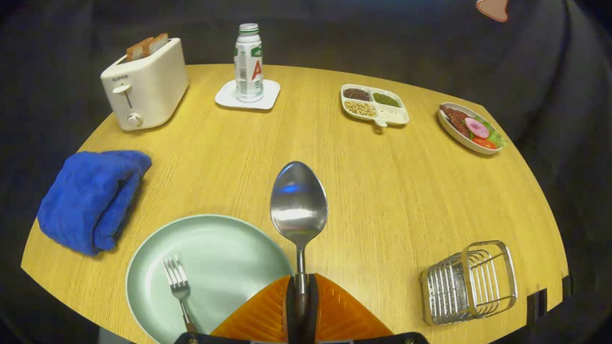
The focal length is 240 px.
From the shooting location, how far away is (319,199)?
0.154m

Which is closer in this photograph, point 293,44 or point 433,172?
point 433,172

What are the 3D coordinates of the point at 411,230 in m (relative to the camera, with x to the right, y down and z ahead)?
(0.152, 0.096, 0.315)

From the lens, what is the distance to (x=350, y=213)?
0.332 metres

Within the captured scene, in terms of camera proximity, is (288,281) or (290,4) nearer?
(288,281)

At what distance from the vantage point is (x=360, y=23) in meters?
0.539

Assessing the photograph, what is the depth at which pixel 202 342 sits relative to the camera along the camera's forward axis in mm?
57

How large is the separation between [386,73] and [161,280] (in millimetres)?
802

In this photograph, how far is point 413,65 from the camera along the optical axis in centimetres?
63.9

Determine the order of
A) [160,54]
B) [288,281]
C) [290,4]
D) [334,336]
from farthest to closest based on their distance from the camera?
[290,4]
[160,54]
[288,281]
[334,336]

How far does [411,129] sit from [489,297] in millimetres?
428

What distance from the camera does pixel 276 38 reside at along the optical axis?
592 mm

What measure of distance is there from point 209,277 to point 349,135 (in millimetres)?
373

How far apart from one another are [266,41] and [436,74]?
1.785 feet

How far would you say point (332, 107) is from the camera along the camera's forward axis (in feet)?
1.748

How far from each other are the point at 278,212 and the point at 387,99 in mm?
542

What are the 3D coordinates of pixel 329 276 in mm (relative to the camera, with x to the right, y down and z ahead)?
(28, 141, 260)

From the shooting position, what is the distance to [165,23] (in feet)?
1.644

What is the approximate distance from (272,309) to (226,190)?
0.263 metres

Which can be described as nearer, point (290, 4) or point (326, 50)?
point (290, 4)

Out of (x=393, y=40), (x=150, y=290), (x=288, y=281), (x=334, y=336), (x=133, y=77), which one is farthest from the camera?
(x=393, y=40)

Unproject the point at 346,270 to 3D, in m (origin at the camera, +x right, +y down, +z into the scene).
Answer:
(0.050, 0.136, 0.267)

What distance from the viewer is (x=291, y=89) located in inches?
22.66
